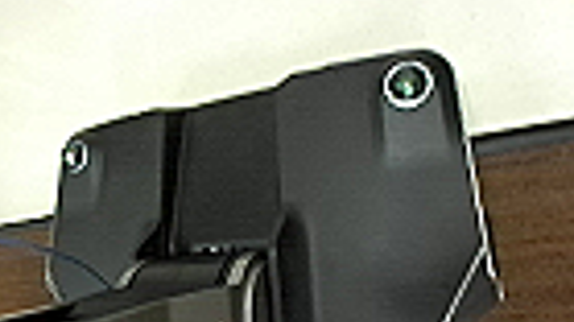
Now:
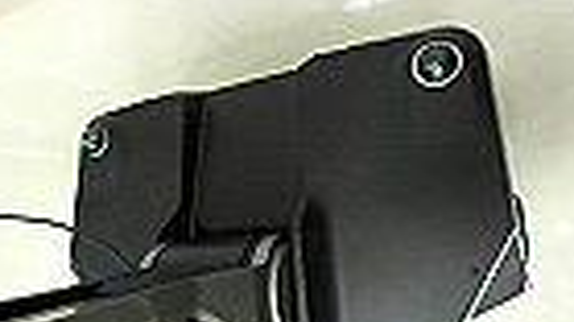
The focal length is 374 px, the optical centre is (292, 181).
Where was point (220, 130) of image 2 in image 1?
[200, 146]
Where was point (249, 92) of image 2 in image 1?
[229, 109]
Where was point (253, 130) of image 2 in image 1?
[233, 147]
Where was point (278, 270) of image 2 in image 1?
[254, 289]
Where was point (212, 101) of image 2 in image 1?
[192, 117]
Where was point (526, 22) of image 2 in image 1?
[496, 42]
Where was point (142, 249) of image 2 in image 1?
[121, 266]
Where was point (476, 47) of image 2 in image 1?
[444, 68]
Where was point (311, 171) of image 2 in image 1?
[288, 189]
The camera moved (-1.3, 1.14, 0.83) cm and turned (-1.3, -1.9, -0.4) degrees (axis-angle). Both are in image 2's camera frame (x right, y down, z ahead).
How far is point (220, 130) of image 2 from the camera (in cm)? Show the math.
Same point in image 1: (200, 146)
Lens distortion: small
With the camera's turn undone = (200, 146) rotated by (1.3, 1.9, 0.4) degrees = (213, 137)
Disparity in x = 213 - 220 = -7 px, too small to triangulate
Depth ≈ 59.1 cm
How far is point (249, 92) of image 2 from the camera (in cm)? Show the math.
Same point in image 1: (229, 109)
Lens distortion: small
With the camera's turn undone = (229, 109) rotated by (1.3, 1.9, 0.4) degrees = (242, 100)
Disparity in y = 100 - 92 = 8 px, too small to triangulate
Depth ≈ 58.9 cm
